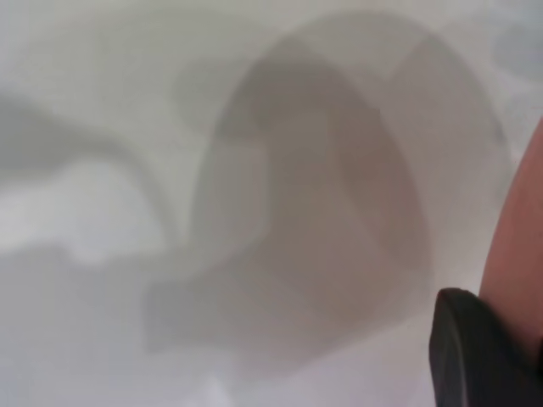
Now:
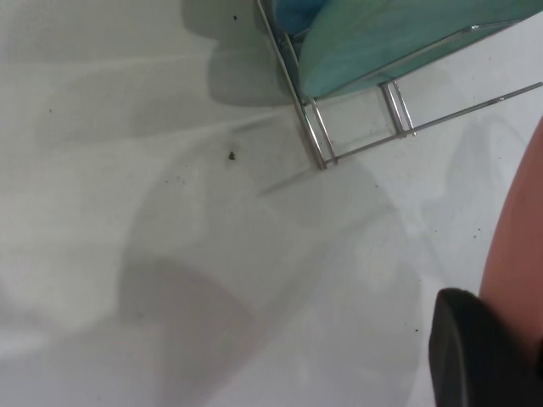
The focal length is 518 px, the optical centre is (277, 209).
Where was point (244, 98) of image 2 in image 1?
out of view
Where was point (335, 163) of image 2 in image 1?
out of view
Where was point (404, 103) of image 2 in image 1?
out of view
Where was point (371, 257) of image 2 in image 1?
out of view
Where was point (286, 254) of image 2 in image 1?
out of view
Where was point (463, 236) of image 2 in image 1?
out of view
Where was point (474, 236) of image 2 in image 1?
out of view
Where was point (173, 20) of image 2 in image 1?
out of view
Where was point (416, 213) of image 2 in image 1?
out of view
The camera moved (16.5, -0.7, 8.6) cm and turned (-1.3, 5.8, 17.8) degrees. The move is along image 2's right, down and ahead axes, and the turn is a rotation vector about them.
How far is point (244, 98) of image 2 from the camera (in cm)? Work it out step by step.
Same point in image 1: out of view, so can't triangulate
Estimated depth ≈ 27.5 cm
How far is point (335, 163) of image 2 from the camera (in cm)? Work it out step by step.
Same point in image 1: out of view, so can't triangulate
Estimated depth ≈ 30.5 cm
